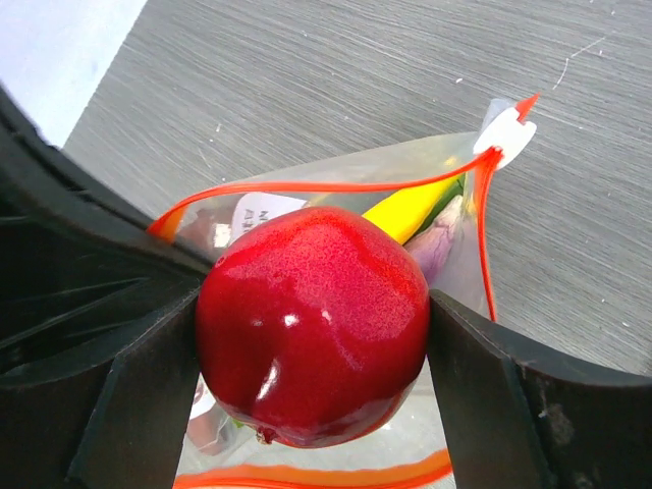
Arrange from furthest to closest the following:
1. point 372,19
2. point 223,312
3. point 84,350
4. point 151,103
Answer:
point 151,103 → point 372,19 → point 223,312 → point 84,350

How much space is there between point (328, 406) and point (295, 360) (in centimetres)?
1.5

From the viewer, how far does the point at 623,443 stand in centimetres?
5.5

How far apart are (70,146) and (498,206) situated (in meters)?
0.585

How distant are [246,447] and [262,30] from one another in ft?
1.530

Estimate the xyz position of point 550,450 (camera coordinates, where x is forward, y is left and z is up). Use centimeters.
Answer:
(6.7, -3.9, -3.4)

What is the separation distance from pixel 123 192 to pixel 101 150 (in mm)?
85

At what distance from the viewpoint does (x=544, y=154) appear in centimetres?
33.3

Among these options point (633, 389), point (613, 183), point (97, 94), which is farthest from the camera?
point (97, 94)

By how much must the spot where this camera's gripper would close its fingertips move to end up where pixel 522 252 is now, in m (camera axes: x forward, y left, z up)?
(0.178, -0.168, 0.015)

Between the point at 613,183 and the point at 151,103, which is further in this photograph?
the point at 151,103

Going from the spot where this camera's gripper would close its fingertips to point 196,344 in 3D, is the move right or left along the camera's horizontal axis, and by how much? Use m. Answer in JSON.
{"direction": "left", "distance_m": 0.038}

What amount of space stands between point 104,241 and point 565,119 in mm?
359

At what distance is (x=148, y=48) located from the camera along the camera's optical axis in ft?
1.806

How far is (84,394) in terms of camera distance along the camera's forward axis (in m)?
0.070

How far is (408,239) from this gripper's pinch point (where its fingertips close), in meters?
0.156

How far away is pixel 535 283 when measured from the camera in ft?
1.051

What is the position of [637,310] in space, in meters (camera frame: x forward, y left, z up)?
(0.292, -0.233, -0.045)

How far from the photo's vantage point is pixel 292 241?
116 mm

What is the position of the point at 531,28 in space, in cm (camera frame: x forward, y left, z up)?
(35.4, -18.8, 19.8)

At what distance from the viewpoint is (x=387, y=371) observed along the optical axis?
108mm

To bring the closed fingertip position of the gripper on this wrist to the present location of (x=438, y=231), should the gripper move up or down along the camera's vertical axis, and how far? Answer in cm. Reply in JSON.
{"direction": "up", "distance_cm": 3.1}

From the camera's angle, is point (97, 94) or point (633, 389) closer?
point (633, 389)

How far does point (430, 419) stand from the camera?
334mm

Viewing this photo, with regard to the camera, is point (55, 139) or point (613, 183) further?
point (55, 139)

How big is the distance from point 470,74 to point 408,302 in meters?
0.328

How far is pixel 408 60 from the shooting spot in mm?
395
